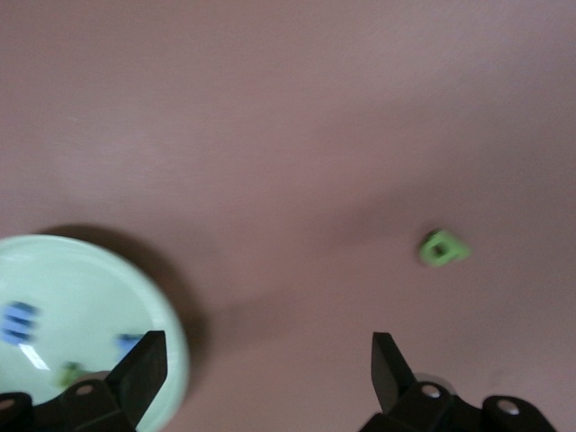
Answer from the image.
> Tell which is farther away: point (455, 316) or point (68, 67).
Point (455, 316).
